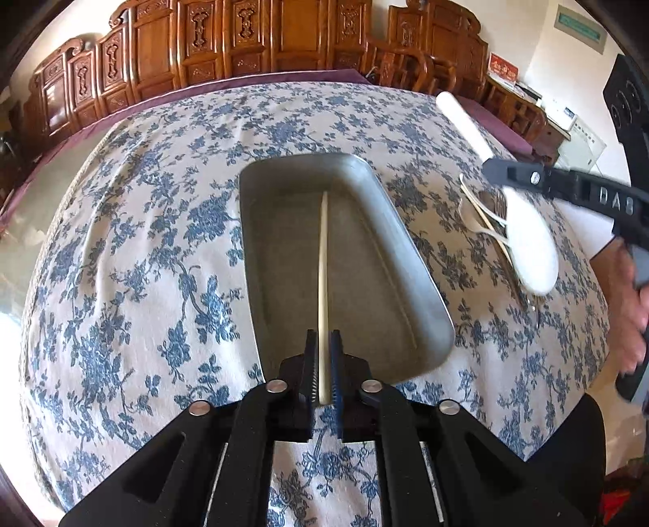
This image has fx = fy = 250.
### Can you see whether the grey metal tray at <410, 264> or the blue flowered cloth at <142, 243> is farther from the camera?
The blue flowered cloth

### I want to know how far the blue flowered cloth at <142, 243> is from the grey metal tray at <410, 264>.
Around 0.269 m

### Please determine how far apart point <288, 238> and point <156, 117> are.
Around 0.493 m

